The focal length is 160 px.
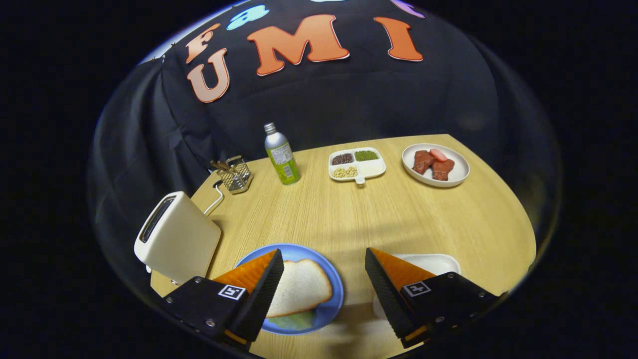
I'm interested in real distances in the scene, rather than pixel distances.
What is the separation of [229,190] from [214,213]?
0.103 m

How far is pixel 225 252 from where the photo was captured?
30.3 cm

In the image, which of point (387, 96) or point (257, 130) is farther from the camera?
point (257, 130)

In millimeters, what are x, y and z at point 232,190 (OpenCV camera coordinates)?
(-301, 17, 479)

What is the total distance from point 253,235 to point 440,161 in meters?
0.535

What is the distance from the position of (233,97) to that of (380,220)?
0.805m

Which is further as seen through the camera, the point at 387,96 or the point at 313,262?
the point at 387,96

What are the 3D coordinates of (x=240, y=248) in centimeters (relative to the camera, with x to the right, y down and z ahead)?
(-18.4, 15.9, 30.7)

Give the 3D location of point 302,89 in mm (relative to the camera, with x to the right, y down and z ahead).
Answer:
(-81, -431, 527)

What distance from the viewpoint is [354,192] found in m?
0.391

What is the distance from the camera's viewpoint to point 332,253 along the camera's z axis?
27.0cm

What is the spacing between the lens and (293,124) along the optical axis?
649 millimetres

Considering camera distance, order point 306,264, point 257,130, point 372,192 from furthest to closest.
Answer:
point 257,130
point 372,192
point 306,264

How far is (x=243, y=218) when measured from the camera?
391 millimetres

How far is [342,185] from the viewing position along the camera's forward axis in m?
0.421

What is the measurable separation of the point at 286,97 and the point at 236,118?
0.297 metres

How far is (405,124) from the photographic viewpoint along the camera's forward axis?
58.2cm

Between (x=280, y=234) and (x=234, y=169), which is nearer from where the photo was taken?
(x=280, y=234)

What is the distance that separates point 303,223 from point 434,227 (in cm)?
27.4

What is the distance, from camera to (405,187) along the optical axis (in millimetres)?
365

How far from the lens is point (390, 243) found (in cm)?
25.9

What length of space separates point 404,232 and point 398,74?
0.628 m

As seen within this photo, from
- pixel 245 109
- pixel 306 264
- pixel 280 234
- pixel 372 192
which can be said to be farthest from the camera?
pixel 245 109
